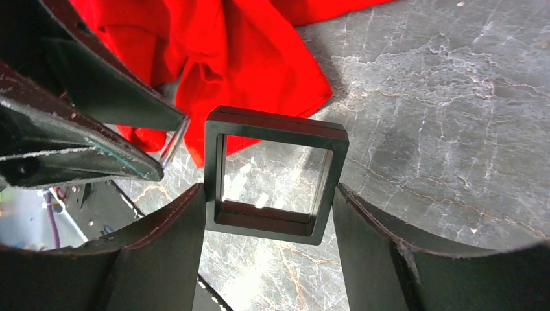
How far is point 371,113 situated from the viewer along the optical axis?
0.608ft

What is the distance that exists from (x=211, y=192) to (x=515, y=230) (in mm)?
167

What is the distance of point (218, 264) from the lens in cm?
27.7

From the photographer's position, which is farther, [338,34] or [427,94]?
[338,34]

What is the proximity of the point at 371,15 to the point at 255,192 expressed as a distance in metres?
0.159

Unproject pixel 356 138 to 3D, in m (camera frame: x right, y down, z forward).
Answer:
(0.057, -0.012, 0.193)

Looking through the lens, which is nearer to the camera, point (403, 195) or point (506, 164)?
point (506, 164)

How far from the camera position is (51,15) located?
14.6cm

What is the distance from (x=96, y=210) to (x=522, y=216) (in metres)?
0.454

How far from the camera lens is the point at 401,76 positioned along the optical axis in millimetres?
174

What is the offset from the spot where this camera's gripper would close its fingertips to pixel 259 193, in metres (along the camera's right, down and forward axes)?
(-0.010, 0.015, 0.092)

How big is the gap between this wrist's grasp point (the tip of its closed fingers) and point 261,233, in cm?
2.9

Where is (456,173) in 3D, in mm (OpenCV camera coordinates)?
(107, 10, 164)

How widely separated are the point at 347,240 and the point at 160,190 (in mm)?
254

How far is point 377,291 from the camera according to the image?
0.084m

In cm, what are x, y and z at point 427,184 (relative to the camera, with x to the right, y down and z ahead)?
(9.5, 1.8, 17.2)

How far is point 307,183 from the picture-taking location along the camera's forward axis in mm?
216

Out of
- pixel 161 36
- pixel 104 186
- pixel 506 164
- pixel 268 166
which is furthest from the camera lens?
pixel 104 186

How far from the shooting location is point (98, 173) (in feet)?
0.523

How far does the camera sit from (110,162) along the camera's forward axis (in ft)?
0.505

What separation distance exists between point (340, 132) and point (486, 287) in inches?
3.87

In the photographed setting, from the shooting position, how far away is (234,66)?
0.229m

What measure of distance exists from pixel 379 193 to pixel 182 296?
138mm

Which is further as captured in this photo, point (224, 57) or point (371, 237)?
point (224, 57)

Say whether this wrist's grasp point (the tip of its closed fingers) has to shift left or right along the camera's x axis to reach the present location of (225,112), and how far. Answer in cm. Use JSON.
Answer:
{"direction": "left", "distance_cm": 2.2}

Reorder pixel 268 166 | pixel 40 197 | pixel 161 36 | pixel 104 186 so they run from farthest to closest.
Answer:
pixel 40 197
pixel 104 186
pixel 161 36
pixel 268 166

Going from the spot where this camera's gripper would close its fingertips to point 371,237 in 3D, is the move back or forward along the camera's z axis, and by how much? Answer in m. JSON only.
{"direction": "back", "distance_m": 0.061}
